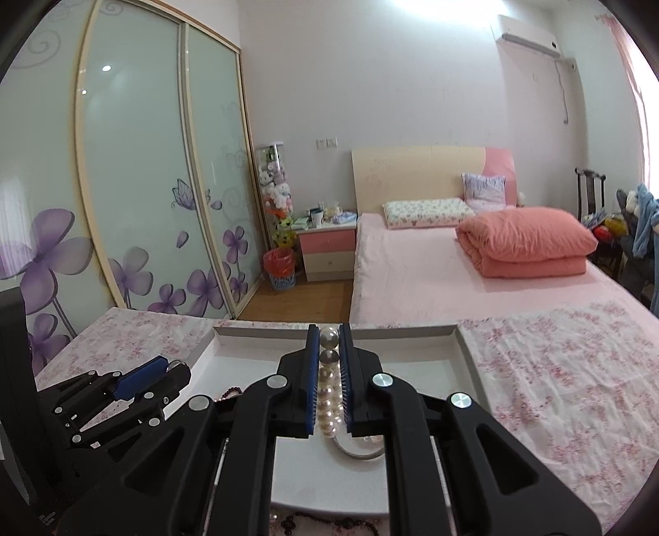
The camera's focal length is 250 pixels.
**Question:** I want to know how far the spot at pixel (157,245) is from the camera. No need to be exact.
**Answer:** 108 centimeters

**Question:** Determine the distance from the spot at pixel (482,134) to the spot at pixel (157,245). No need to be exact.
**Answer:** 256 centimeters

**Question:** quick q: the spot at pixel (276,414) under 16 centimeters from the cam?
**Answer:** Yes

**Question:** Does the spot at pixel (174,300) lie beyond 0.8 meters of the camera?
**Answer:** Yes

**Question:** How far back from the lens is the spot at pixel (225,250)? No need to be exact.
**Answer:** 169 centimeters

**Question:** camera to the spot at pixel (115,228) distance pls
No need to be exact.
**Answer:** 81 centimeters

